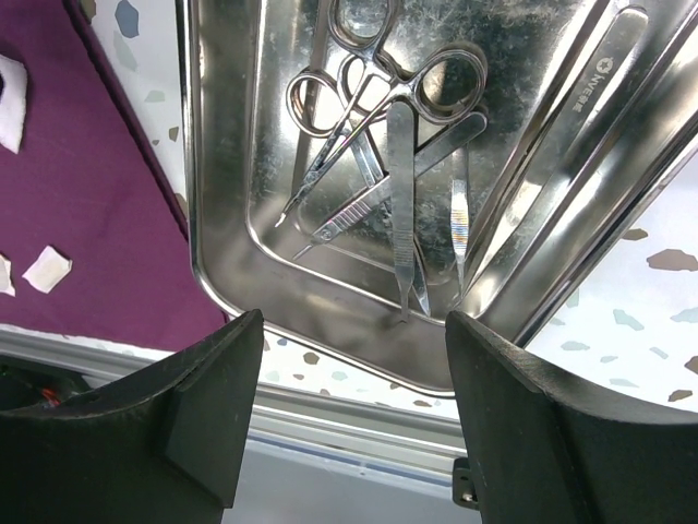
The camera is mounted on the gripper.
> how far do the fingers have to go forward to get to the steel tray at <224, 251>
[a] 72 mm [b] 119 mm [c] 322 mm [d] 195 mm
a
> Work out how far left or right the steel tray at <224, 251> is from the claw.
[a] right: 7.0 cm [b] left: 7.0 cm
b
